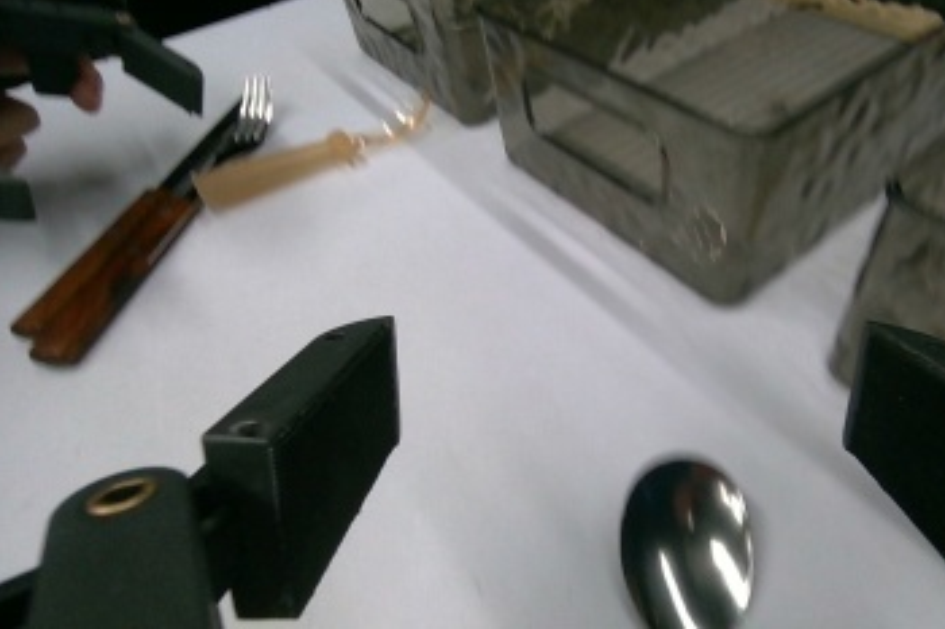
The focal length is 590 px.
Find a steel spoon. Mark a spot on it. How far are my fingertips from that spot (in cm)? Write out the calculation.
Where the fingertips would meet: at (610, 339), depth ≈ 11.2 cm
Steel spoon: at (687, 541), depth ≈ 15.6 cm
Ahead = object depth - fingertip depth = 15.6 - 11.2 = 4.4 cm
Right of the fingertips ≈ 2.4 cm
Down from the fingertips ≈ 5.6 cm
Total distance = √(ahead² + right² + down²) = √(4.4² + 2.4² + 5.6²) = 7.5 cm
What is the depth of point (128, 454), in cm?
20.7
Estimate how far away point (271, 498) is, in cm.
6.3
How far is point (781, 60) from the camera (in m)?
0.342
